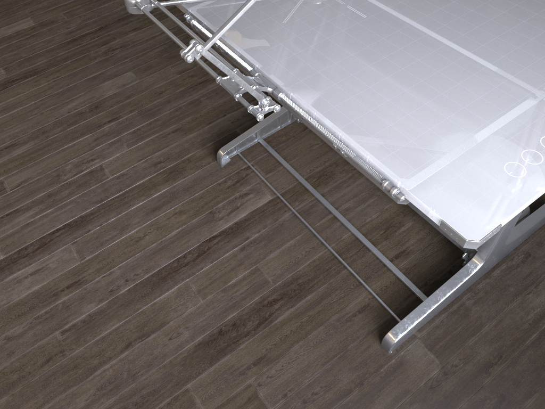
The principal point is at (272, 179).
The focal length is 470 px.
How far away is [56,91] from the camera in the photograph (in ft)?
8.30

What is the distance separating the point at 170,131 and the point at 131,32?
0.95 meters

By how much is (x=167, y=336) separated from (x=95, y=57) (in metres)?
1.77

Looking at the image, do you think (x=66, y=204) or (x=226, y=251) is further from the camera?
(x=66, y=204)

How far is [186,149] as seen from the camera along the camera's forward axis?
2.17 m

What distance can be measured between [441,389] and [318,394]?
14.7 inches

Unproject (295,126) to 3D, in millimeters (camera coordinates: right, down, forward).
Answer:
(109, -250, 2210)

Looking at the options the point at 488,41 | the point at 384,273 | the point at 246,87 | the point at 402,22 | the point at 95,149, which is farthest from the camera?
the point at 95,149

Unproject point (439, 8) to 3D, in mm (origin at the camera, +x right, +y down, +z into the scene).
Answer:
(482, -496, 1362)

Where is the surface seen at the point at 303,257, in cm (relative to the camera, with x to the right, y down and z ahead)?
(12, 29, 176)

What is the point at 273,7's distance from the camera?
142 centimetres

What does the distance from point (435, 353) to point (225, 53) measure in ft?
3.73

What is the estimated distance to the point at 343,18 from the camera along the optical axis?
1.36 metres

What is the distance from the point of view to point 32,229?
6.39ft

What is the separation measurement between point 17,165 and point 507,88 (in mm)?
2054

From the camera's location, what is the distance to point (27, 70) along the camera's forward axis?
268 cm

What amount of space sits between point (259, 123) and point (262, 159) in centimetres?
16

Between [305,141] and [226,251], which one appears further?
[305,141]

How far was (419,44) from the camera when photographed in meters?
1.26

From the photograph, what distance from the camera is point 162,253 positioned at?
5.98 ft

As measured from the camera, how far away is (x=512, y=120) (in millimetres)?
1051

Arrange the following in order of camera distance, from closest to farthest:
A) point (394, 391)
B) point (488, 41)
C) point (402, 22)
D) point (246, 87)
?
1. point (246, 87)
2. point (488, 41)
3. point (402, 22)
4. point (394, 391)

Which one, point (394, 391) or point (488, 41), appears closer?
point (488, 41)
